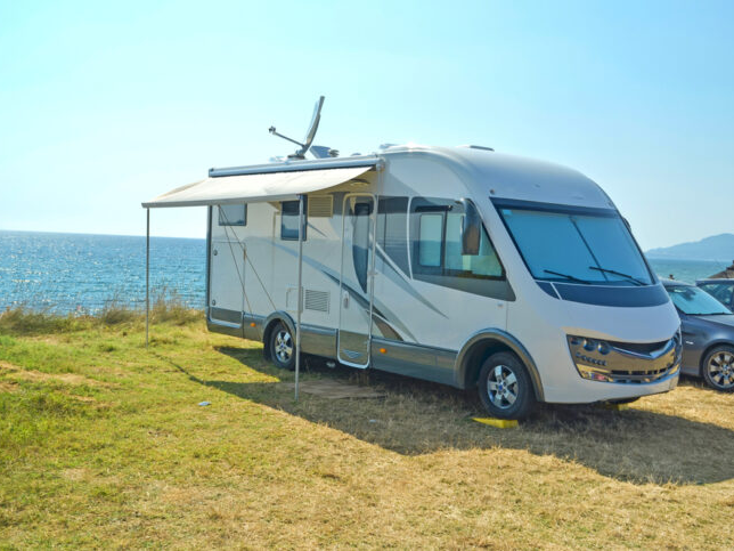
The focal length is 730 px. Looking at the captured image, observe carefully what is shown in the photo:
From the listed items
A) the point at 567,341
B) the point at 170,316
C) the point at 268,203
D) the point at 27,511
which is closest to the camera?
the point at 27,511

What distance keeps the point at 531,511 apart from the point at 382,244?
4258 mm

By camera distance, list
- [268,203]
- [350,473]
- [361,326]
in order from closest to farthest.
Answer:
[350,473], [361,326], [268,203]

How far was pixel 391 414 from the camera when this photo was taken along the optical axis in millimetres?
7925

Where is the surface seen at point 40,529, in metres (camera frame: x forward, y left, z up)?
(4.58, 2.04, -1.59)

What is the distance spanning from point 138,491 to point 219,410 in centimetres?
259

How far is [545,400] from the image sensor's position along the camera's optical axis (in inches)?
284

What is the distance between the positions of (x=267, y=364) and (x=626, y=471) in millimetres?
5991

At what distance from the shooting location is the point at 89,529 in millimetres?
4611

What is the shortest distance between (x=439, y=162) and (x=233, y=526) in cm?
481

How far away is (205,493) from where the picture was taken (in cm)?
532

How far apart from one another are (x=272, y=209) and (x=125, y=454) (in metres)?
5.16

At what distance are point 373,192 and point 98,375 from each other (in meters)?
4.12

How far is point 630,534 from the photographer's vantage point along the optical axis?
4799 mm

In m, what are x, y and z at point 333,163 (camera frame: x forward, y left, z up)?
(9.38, 0.43, 1.43)

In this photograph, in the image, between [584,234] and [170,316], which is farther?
[170,316]

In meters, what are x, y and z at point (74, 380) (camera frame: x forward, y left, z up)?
(8.75, 3.49, -1.25)

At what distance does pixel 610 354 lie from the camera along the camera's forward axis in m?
7.09

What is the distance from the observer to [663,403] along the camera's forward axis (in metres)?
8.93

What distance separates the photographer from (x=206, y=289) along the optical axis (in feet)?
39.9

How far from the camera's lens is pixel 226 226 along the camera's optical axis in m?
11.5

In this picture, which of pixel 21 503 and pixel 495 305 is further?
pixel 495 305
